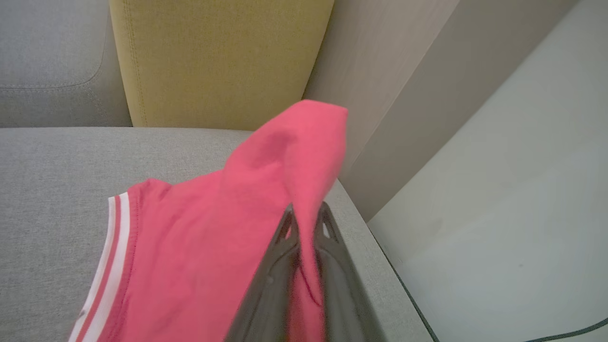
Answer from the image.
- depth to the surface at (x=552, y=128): 0.332 m.
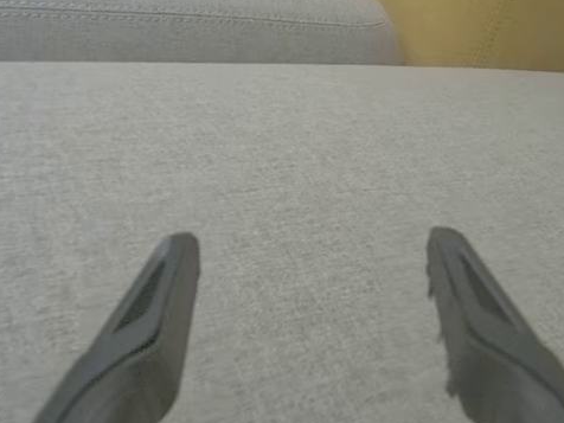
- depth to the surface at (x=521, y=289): 0.198 m.
